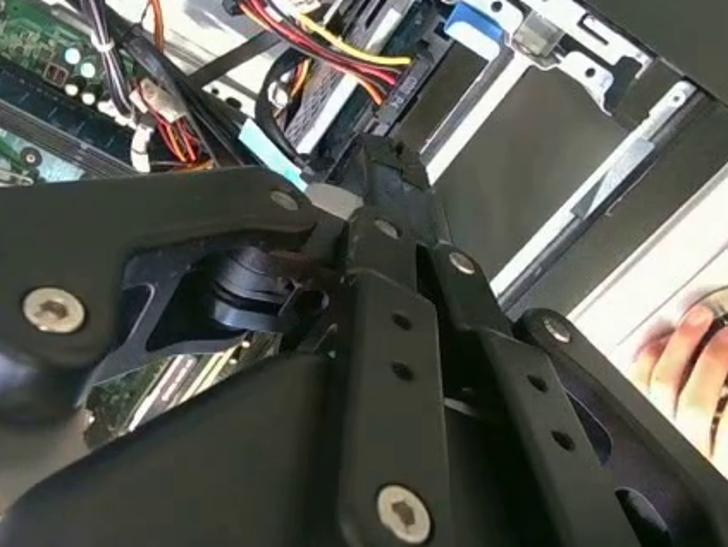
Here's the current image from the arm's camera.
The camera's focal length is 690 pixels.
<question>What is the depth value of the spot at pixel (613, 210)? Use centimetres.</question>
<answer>21.3</answer>
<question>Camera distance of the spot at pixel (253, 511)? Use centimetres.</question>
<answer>6.5</answer>
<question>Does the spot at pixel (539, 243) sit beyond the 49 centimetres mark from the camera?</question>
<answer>nope</answer>
